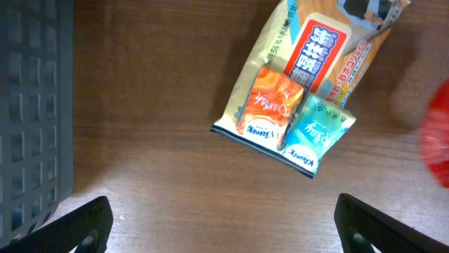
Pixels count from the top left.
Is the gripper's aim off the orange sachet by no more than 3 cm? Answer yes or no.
No

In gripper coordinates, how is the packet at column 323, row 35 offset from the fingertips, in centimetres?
right by 10.5, up by 5.3 and forward by 18.9

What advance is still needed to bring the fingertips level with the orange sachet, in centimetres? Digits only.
15.9

